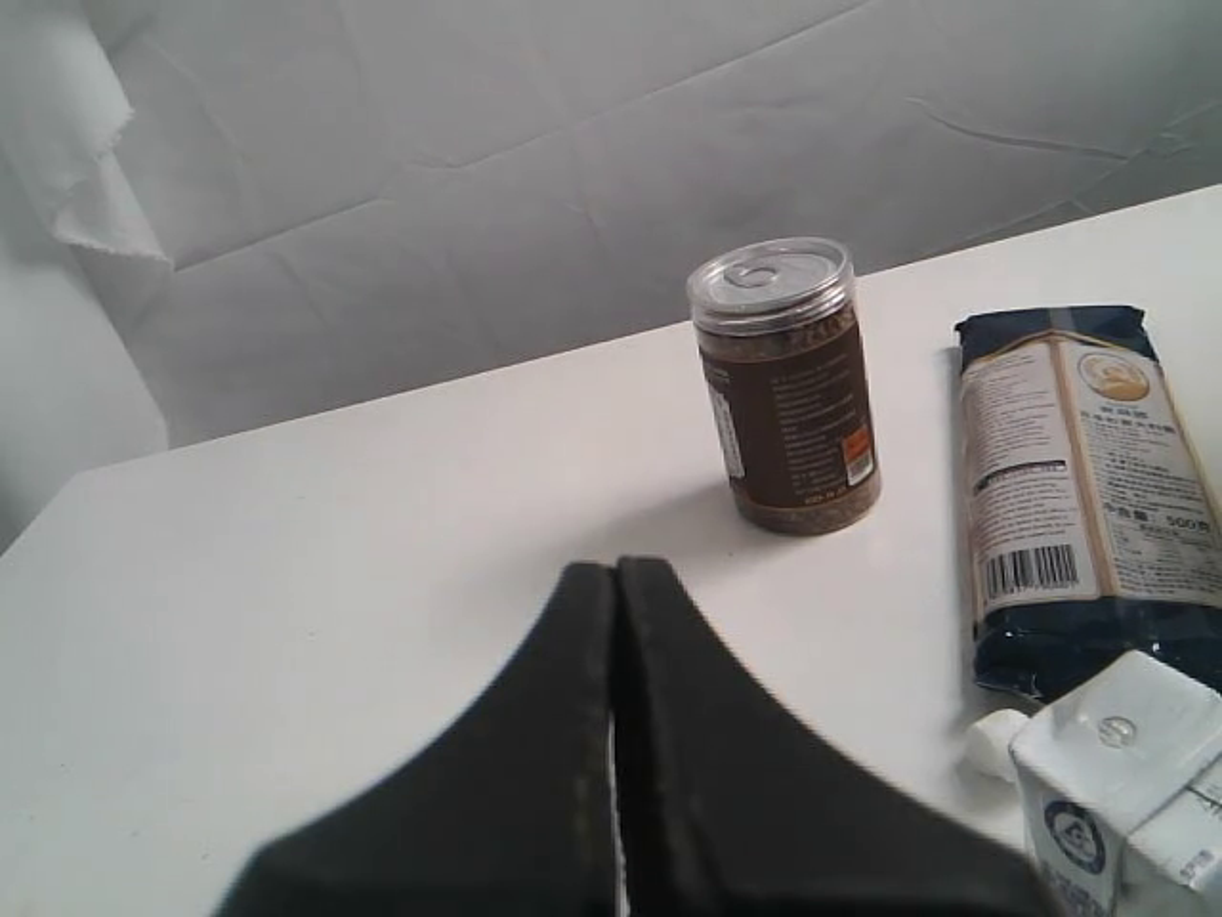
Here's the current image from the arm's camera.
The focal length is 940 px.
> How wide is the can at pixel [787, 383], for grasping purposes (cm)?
Approximately 6.5 centimetres
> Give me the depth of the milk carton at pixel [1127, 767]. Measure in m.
Approximately 0.209 metres
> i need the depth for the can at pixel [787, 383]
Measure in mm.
Approximately 379 millimetres
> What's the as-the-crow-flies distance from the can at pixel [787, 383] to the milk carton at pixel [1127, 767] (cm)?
Approximately 19.7 centimetres
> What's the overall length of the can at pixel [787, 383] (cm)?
Approximately 13.2 centimetres
